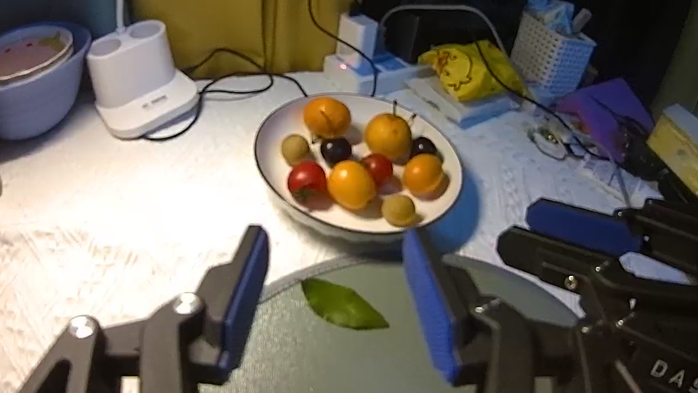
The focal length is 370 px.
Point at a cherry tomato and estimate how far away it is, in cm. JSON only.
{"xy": [308, 178], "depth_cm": 26.8}
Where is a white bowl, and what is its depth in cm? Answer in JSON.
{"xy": [285, 114], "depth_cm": 33.4}
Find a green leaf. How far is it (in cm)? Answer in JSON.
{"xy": [338, 305], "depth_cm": 21.5}
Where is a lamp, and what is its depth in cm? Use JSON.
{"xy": [140, 90], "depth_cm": 33.3}
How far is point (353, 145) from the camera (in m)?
0.342
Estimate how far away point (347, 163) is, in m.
0.275
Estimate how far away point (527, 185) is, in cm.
34.0
